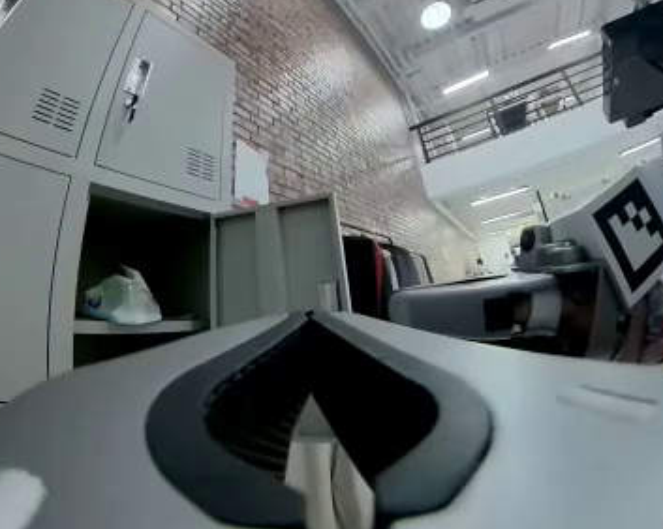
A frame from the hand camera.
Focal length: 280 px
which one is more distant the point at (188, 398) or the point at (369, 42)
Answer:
point at (369, 42)
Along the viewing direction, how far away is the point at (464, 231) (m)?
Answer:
5.16
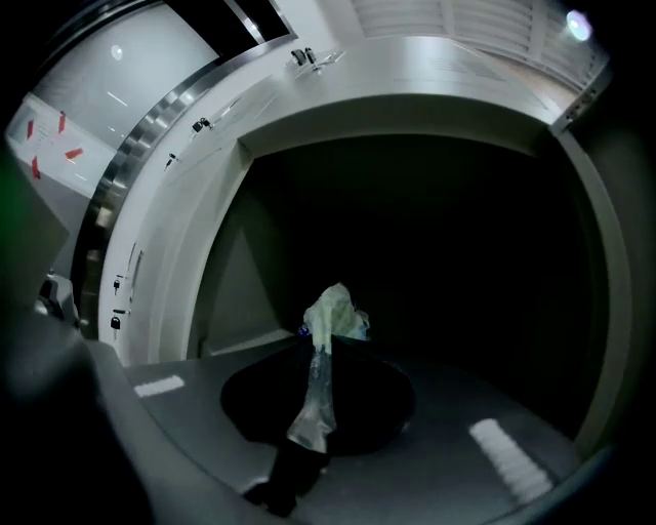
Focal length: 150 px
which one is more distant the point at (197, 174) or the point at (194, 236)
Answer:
point at (197, 174)
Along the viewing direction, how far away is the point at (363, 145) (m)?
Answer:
0.10
